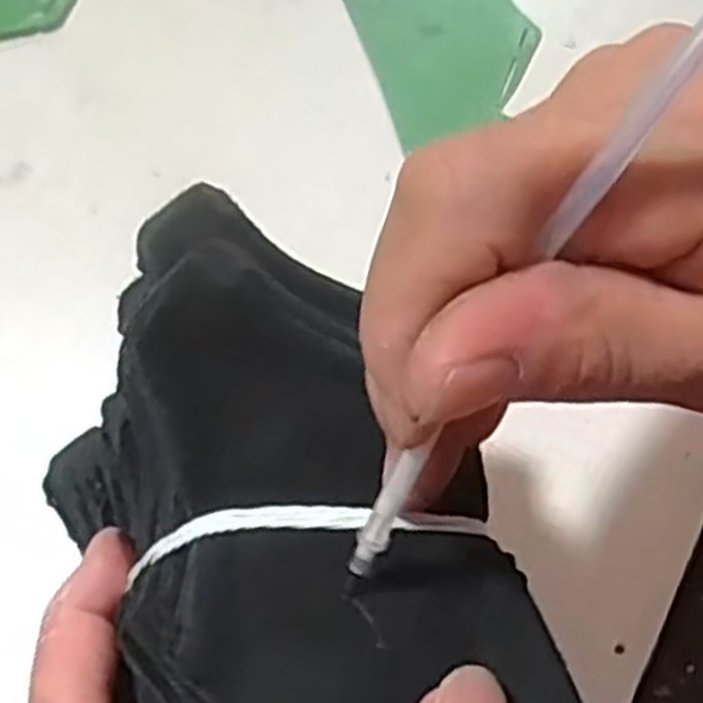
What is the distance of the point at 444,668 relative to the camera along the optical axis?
18.0 centimetres

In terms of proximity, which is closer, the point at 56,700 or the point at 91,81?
the point at 56,700

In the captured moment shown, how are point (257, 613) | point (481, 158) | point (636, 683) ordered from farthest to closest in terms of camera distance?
point (636, 683), point (257, 613), point (481, 158)

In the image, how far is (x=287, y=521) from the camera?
0.193 m

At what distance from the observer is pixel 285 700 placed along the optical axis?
6.87 inches

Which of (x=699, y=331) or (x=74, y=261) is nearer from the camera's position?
(x=699, y=331)

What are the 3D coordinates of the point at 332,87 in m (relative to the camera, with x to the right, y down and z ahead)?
(-0.007, -0.099, 0.361)

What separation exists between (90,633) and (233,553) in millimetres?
40

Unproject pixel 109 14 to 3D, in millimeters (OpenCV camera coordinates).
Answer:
(-94, -131, 380)

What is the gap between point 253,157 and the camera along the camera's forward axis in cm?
35.1

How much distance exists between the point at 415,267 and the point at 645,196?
0.035m

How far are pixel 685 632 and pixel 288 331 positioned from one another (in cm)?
15.3

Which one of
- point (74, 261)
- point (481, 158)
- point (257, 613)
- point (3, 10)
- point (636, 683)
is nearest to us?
point (481, 158)

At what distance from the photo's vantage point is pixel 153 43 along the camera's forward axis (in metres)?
0.372

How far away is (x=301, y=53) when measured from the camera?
371 mm

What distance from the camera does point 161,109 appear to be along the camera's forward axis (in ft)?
1.181

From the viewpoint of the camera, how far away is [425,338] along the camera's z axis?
136 millimetres

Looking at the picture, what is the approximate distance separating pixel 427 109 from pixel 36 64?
0.147 m

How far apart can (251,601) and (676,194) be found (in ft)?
0.345

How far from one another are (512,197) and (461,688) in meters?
0.088

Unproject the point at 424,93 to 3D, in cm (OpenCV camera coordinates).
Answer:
(2.7, -9.6, 35.5)

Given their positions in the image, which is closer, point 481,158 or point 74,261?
point 481,158

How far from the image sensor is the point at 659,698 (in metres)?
0.270
